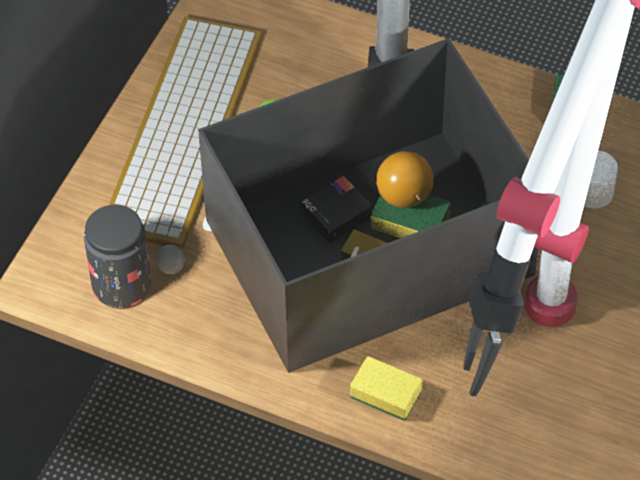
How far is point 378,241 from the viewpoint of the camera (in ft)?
10.663

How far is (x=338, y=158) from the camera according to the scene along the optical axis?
3.340 meters

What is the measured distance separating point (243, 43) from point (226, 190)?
46.1cm

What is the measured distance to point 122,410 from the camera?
13.323ft

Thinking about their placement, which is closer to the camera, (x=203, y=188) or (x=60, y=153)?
(x=203, y=188)

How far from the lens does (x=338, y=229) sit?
129.00 inches

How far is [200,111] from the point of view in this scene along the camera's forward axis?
3426 mm

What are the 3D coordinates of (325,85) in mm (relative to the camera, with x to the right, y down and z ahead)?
(8, -223, 3187)

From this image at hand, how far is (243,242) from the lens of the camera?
3129mm

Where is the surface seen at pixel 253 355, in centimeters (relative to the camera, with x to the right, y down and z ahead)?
(-9.6, 16.6, 318.0)

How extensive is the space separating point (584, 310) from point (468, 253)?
0.708 ft

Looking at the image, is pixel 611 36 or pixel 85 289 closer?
pixel 611 36

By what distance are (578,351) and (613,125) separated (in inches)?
16.68

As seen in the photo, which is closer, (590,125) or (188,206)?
(590,125)

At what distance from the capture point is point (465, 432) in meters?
3.102

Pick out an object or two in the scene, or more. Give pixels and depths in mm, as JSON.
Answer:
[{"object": "sponge", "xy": [386, 388], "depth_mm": 3106}, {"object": "keyboard", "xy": [174, 120], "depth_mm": 3413}]

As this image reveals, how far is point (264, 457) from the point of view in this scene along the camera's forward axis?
400.0cm

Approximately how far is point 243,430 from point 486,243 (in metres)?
1.040
